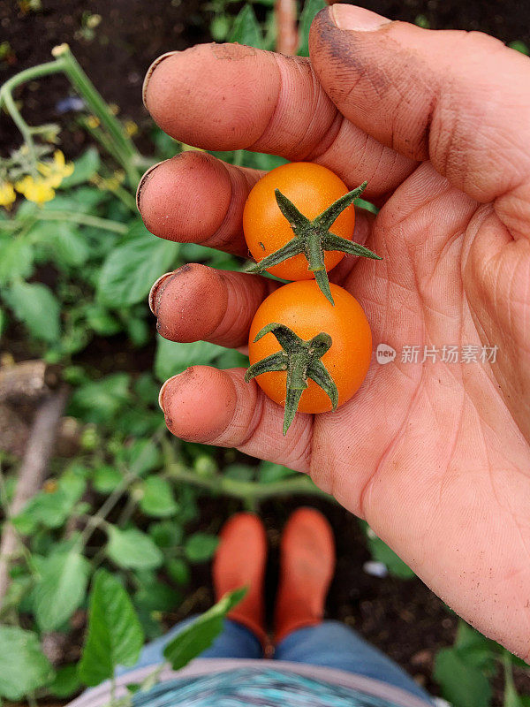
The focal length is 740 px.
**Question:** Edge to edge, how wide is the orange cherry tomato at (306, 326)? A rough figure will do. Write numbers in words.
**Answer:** Three centimetres

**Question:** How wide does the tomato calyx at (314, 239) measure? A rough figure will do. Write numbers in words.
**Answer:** Three centimetres

